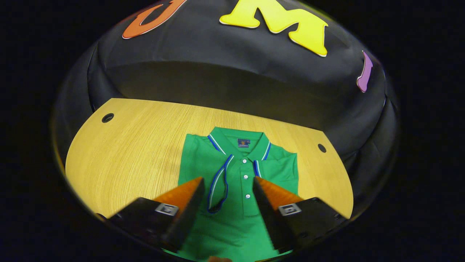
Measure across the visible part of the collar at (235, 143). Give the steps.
Physical size ≈ 15.3 cm
Edges: (211, 141), (269, 148)
Size in pixels = sqrt((269 - 211)^2 + (148 - 141)^2) = 58 px
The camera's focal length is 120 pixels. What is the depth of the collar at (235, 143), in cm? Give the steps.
Distance = focal length * physical size / size in pixels = 120 * 15.3 / 58 = 31.7 cm
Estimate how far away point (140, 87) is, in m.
0.284
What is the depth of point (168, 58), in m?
0.223
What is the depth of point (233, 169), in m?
0.235
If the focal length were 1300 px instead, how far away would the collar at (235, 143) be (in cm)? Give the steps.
Distance = focal length * physical size / size in pixels = 1300 * 15.3 / 58 = 342.9 cm
